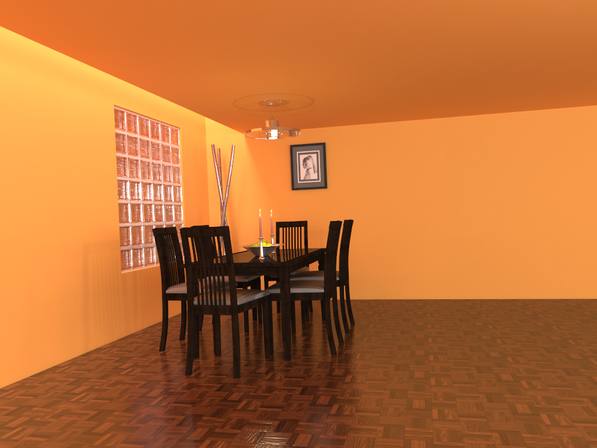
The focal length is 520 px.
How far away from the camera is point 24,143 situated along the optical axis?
2.93 metres

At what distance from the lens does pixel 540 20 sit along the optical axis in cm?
245

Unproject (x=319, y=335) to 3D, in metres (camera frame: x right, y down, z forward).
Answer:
(0.14, 0.78, 3.61)

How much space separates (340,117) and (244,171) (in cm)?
123

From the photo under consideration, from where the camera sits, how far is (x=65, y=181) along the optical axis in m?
3.26

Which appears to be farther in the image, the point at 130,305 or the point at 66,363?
the point at 130,305

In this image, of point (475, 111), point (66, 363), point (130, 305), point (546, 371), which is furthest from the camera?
point (475, 111)

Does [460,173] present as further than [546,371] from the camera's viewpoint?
Yes

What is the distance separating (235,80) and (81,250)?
1491 millimetres

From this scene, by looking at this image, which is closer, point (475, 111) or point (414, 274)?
point (475, 111)

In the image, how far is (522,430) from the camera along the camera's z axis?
1936 mm

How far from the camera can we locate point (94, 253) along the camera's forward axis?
3520mm

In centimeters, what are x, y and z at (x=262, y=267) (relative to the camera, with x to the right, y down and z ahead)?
(-21, 25, 303)

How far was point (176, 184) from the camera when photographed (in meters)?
4.78

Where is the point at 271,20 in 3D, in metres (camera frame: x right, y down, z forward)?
(-0.12, -0.91, 2.31)

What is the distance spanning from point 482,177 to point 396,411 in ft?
10.4

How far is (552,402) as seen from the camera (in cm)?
220

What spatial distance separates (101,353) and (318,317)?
5.62 feet

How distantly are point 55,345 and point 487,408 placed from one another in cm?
245

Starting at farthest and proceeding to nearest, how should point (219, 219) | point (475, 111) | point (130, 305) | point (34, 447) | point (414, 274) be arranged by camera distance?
point (219, 219)
point (414, 274)
point (475, 111)
point (130, 305)
point (34, 447)

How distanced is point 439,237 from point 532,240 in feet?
2.68

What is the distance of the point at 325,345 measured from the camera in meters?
3.33

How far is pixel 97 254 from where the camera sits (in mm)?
3546
